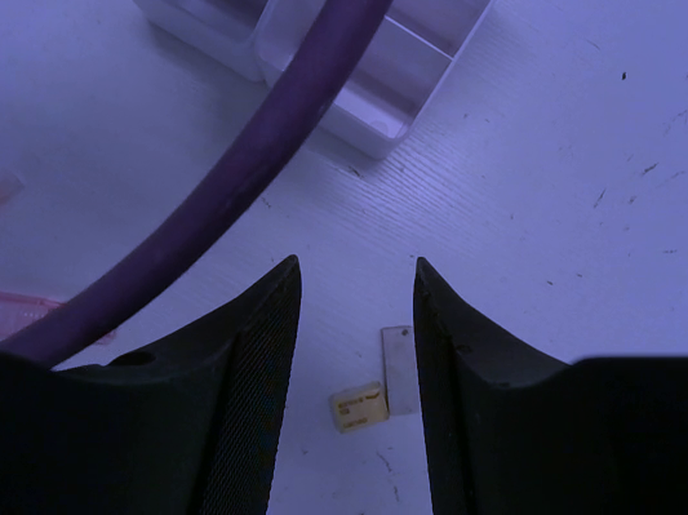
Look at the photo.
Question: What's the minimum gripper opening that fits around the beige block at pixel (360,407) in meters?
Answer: 0.024

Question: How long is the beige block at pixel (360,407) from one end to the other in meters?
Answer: 0.035

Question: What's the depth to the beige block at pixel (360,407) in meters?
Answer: 0.315

